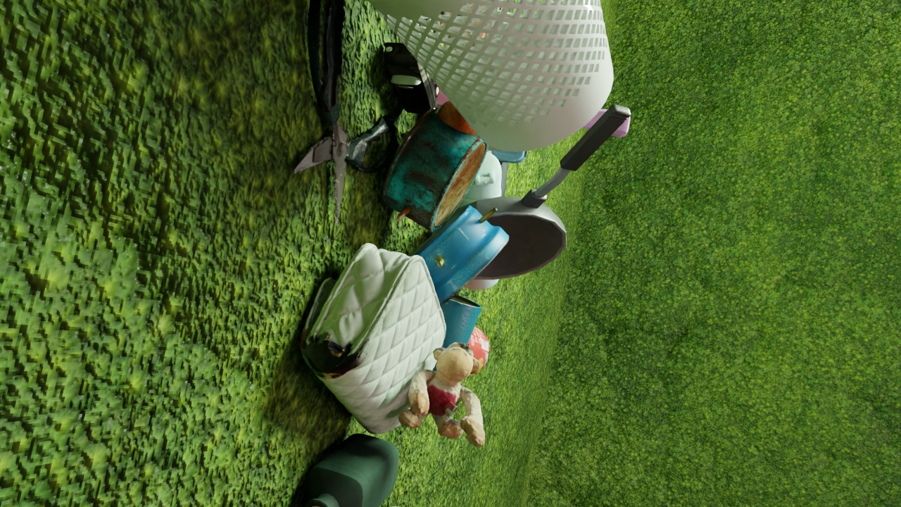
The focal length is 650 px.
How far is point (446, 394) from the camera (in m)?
0.61
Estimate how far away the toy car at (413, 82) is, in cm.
63.7
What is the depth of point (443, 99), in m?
0.71
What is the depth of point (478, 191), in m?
0.91
